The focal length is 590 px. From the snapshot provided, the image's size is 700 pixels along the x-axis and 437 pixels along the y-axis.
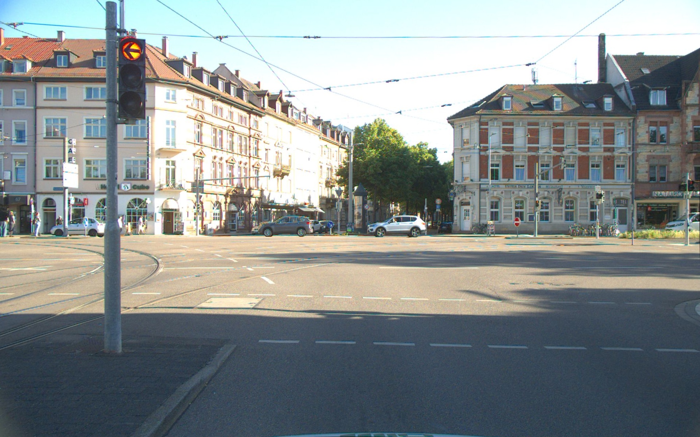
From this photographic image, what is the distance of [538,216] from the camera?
57.9 meters

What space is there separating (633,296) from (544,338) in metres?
4.89

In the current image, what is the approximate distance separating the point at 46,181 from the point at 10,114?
7118 mm

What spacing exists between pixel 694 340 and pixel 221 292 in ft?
25.1

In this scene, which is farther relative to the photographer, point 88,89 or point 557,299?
point 88,89

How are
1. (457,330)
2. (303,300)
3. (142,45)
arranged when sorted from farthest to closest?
(303,300), (457,330), (142,45)

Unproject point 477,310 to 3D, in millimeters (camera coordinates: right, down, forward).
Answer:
(2002, 1493, 9666)

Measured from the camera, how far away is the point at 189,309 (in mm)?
8910

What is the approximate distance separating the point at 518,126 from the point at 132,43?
55.5 metres

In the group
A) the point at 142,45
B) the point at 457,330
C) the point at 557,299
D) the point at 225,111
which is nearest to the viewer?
the point at 142,45

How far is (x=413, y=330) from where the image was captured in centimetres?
784

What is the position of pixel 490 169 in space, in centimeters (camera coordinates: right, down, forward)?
(1461, -473, 6391)

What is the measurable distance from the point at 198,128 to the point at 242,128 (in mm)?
10524

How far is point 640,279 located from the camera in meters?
14.5

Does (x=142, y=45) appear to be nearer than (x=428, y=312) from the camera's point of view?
Yes

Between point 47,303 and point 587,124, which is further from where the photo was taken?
point 587,124

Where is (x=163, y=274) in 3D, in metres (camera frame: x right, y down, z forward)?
(-4.71, 1.39, 14.45)

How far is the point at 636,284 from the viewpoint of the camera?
13.4 metres

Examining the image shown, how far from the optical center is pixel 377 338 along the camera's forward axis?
24.2 feet

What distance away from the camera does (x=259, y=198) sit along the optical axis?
75525mm

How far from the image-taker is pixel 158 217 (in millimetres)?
56986

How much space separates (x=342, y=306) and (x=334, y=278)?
4.08m

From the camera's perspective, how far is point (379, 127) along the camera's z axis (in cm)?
7028
